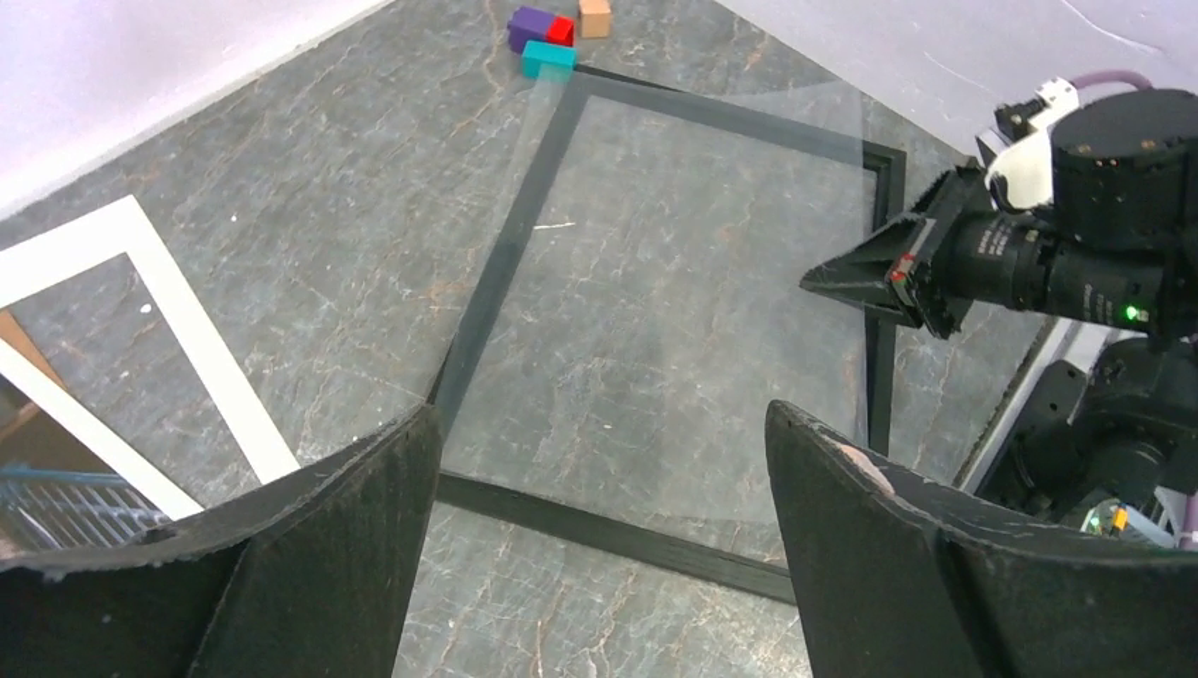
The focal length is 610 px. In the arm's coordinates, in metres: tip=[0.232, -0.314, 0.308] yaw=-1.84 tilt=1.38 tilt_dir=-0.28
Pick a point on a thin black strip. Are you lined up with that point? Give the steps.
Thin black strip: pixel (721, 568)
Where the gripper would land if it went straight down: (567, 576)
Gap right in the picture ≈ 0.106 m
Gap up in the picture ≈ 0.006 m
Picture right, in the arm's axes = (cos(yaw), sin(yaw)) = (cos(-1.84), sin(-1.84)) = (-0.266, -0.964)
Picture up, in the arm's axes = (-sin(yaw), cos(yaw)) = (0.964, -0.266)
Move = gap right × picture right + gap up × picture up = 0.106 × (-0.266, -0.964) + 0.006 × (0.964, -0.266) = (-0.022, -0.104) m
New position = tip + move = (0.232, -0.314) + (-0.022, -0.104) = (0.210, -0.418) m
Distance to move = √((-0.022)² + (-0.104)²) = 0.106 m
Lined up (within 0.02 m)? 0.106 ≥ 0.02, so no
